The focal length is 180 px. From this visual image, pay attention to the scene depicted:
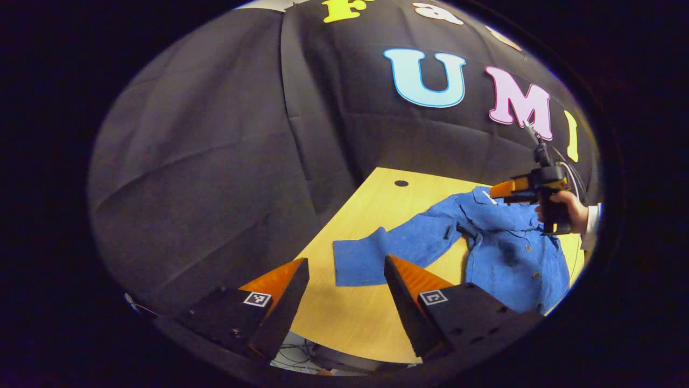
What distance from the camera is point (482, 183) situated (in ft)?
2.01

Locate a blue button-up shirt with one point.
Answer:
(506,254)

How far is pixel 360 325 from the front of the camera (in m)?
0.20

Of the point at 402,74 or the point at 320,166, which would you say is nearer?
the point at 402,74

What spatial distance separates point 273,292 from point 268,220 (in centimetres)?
71.9

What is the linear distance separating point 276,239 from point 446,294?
848 millimetres

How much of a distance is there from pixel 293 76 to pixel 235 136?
0.40 meters

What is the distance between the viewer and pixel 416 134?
2.093 ft

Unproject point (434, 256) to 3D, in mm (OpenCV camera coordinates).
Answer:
(189, 141, 307)

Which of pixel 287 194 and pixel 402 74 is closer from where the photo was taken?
pixel 402 74

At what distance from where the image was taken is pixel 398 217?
454 millimetres

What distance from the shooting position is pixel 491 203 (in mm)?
443

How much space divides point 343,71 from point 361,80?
10.4 cm

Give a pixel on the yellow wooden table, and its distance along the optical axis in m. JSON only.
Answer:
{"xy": [356, 317], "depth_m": 0.212}

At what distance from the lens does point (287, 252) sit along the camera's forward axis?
2.849 ft

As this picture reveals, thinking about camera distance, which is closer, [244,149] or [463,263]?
[463,263]

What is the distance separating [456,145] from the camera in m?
0.58

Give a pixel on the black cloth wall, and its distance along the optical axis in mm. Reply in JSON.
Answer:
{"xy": [225, 161], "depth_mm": 507}

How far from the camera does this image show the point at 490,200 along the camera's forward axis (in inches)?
18.35

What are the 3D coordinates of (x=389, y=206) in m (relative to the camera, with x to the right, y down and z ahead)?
(0.139, 0.031, 0.510)
